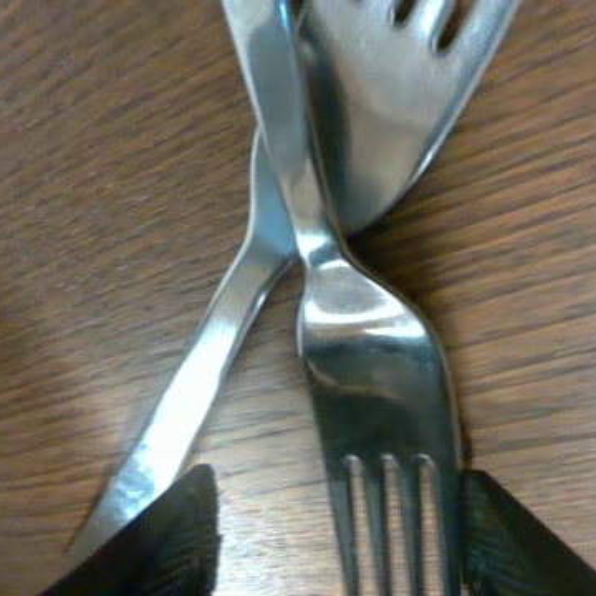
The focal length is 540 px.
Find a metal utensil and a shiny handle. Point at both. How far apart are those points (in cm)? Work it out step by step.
Metal utensil: pixel (389, 115), depth ≈ 7.8 cm
Shiny handle: pixel (153, 464), depth ≈ 12.2 cm
Offset in the image plane ≈ 8.1 cm
Depth offset = 12.2 - 7.8 = 4.4 cm
Total distance = sqrt(offset in the image plane^2 + depth offset^2) = sqrt(8.1^2 + 4.4^2) = 9.2 cm
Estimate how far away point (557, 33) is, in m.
0.070
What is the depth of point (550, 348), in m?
0.085
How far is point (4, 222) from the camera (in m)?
0.110
